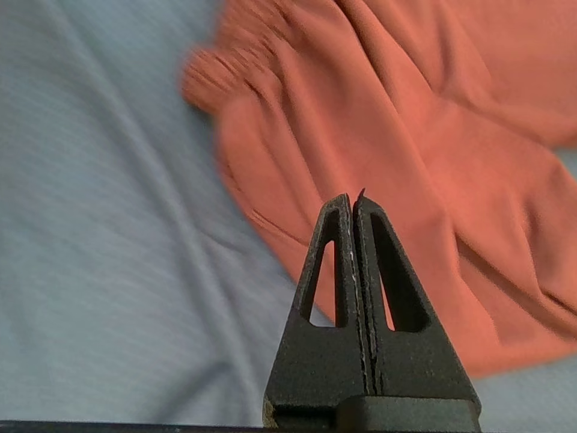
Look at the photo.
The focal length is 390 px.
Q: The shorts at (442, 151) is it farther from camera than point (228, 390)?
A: Yes
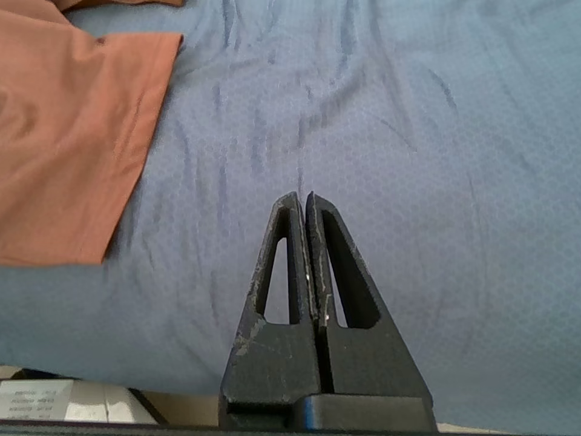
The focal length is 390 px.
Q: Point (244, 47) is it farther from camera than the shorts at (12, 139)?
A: Yes
